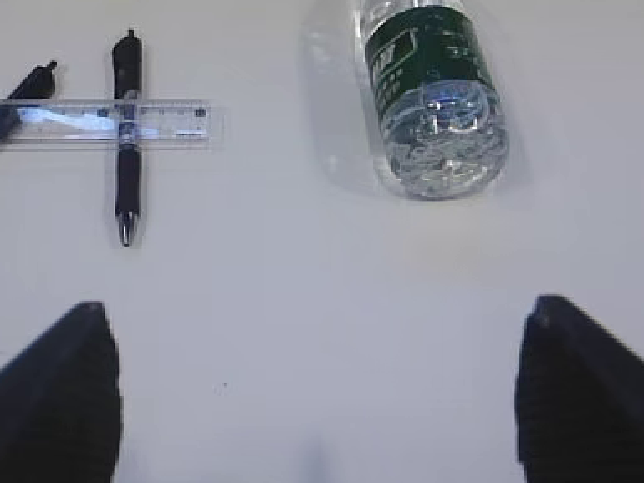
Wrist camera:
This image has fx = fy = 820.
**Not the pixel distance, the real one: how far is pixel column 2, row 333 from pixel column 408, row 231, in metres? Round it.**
0.19 metres.

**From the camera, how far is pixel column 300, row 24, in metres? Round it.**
0.49 metres.

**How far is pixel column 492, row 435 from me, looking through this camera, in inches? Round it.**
14 inches.

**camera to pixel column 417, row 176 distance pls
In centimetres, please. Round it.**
40 centimetres.

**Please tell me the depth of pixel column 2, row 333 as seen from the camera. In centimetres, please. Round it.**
37 centimetres.

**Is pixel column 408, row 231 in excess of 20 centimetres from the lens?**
Yes.

